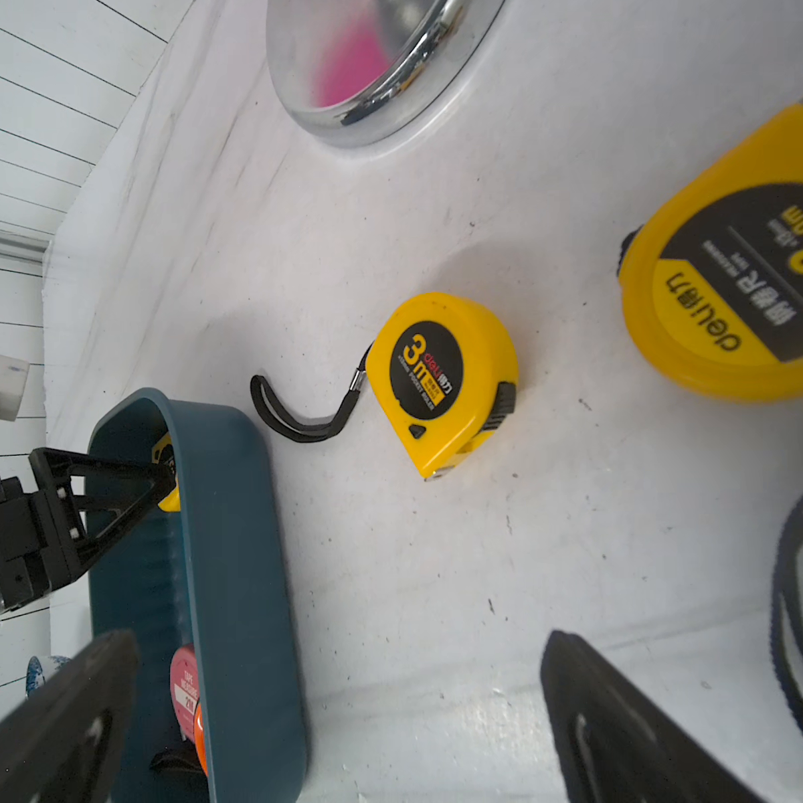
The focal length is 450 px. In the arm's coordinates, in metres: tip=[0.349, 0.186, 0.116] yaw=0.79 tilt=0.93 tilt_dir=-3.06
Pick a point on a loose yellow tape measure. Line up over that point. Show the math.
Loose yellow tape measure: pixel (443, 380)
Where the gripper would land: (534, 568)
Gap right in the image ≈ -0.018 m
Gap up in the image ≈ 0.064 m
Image right, in the arm's axes = (cos(yaw), sin(yaw)) = (cos(0.79), sin(0.79)) = (0.704, 0.710)
Image up, in the arm's axes = (-sin(yaw), cos(yaw)) = (-0.710, 0.704)
Move = gap right × image right + gap up × image up = -0.018 × (0.704, 0.710) + 0.064 × (-0.710, 0.704) = (-0.058, 0.032) m
New position = tip + move = (0.349, 0.186) + (-0.058, 0.032) = (0.291, 0.218) m
Distance to move = √((-0.058)² + 0.032²) = 0.066 m
Lined up to begin with (within 0.02 m)? 0.066 ≥ 0.02, so no
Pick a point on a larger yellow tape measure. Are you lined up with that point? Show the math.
Larger yellow tape measure: pixel (798, 270)
Where the gripper would land: (534, 568)
Gap right in the image ≈ 0.072 m
Gap up in the image ≈ 0.079 m
Image right, in the arm's axes = (cos(yaw), sin(yaw)) = (cos(0.79), sin(0.79)) = (0.704, 0.710)
Image up, in the arm's axes = (-sin(yaw), cos(yaw)) = (-0.710, 0.704)
Move = gap right × image right + gap up × image up = 0.072 × (0.704, 0.710) + 0.079 × (-0.710, 0.704) = (-0.005, 0.107) m
New position = tip + move = (0.349, 0.186) + (-0.005, 0.107) = (0.344, 0.293) m
Distance to move = √((-0.005)² + 0.107²) = 0.107 m
Lined up (within 0.02 m)? 0.107 ≥ 0.02, so no
